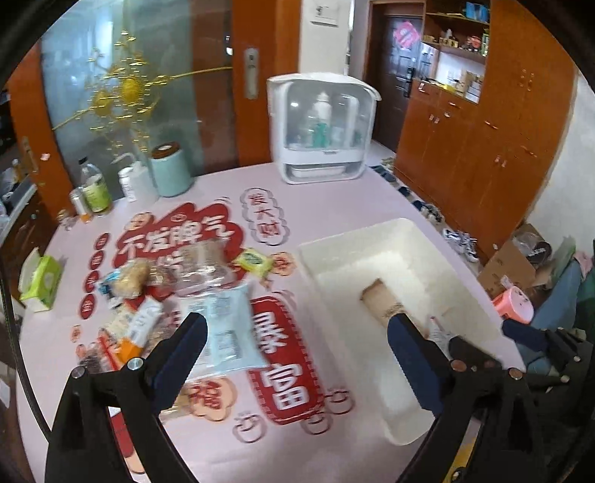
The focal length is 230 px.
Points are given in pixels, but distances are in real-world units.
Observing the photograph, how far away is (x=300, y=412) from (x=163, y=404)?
257 millimetres

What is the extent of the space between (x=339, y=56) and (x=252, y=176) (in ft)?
1.528

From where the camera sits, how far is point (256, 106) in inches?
23.07

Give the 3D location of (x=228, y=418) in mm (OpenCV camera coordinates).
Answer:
(-92, 235, 234)

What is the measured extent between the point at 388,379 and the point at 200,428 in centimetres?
27.7

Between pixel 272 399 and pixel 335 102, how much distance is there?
0.631 metres

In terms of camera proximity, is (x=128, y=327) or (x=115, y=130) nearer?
(x=128, y=327)

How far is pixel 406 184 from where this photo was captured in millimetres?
2042

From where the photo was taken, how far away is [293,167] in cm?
57.6

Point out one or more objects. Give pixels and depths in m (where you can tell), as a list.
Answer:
- pale blue bag (228,328): 0.297 m
- green tissue box (41,279)
- teal canister (171,169): 0.519 m
- white bin (357,237): 0.385 m
- brown paper snack pack (383,302): 0.363 m
- small yellow-green pack (255,260): 0.410 m

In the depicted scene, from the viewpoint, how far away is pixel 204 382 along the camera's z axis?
0.267 metres

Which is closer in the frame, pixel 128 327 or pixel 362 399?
pixel 362 399

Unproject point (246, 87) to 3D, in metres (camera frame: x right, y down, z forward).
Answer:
(-0.139, -0.433, 0.537)

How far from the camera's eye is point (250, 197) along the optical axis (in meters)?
0.572

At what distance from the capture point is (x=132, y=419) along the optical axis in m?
0.040

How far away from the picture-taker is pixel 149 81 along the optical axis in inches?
16.41

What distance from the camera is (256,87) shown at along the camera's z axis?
1.789 ft

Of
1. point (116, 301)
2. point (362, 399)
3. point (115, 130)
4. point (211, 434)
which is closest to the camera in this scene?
point (211, 434)
